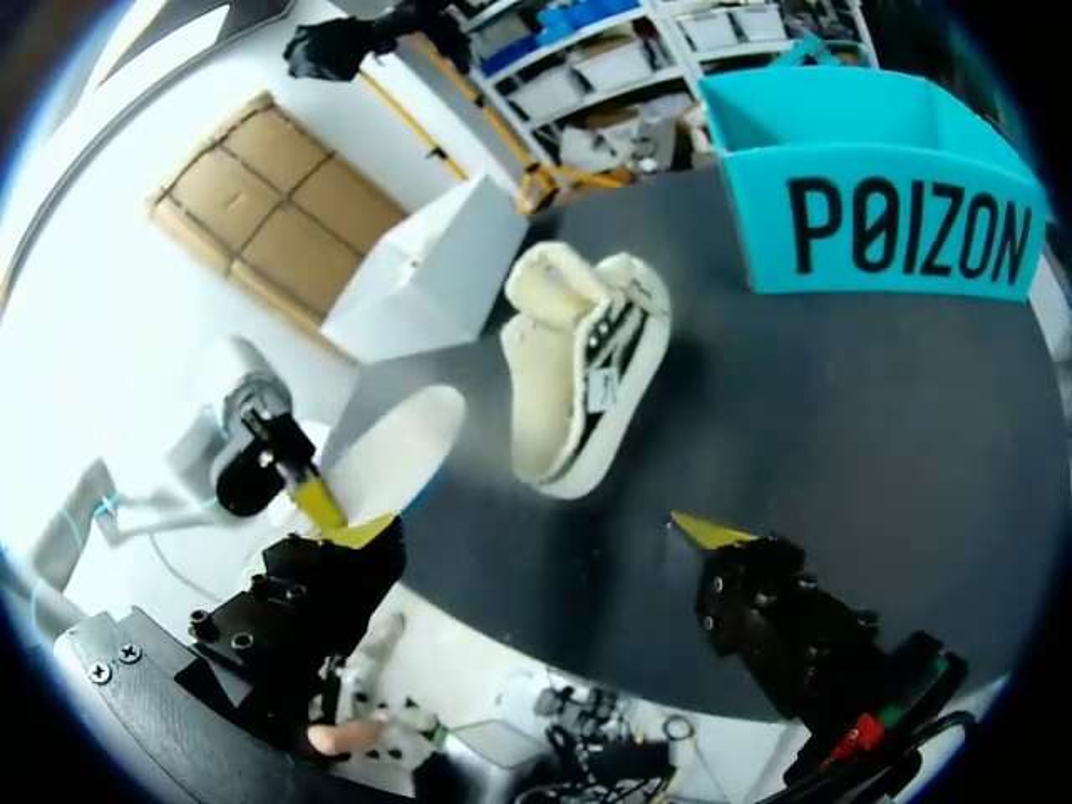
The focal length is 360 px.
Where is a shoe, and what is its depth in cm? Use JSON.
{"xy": [578, 360], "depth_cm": 26.3}
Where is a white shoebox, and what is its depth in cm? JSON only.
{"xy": [444, 267], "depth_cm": 47.8}
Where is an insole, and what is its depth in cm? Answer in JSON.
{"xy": [392, 443], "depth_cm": 26.2}
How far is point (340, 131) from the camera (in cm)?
133.0
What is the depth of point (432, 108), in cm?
156.0
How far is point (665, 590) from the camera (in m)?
0.225
